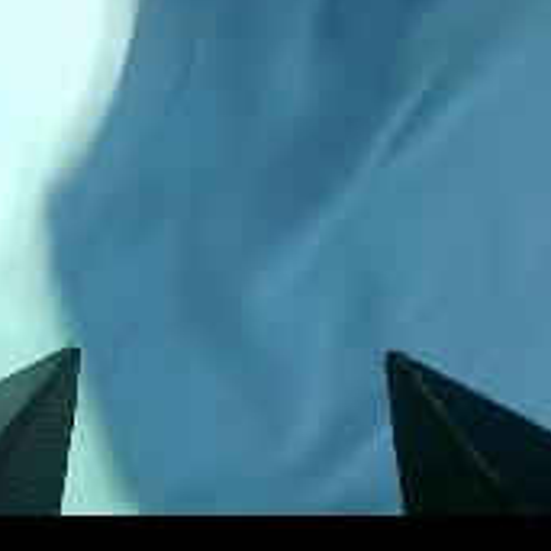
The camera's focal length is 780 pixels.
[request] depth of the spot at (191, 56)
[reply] 27 centimetres.
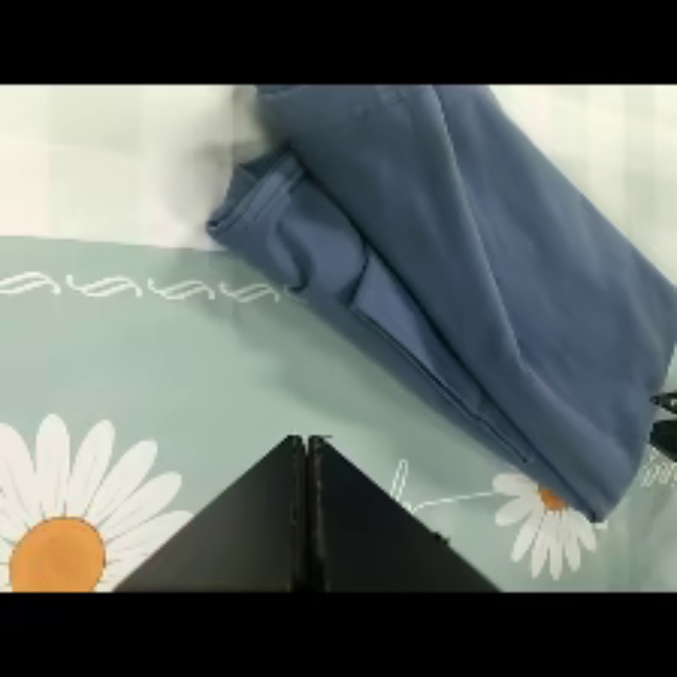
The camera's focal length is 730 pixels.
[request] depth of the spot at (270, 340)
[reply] 35 centimetres.
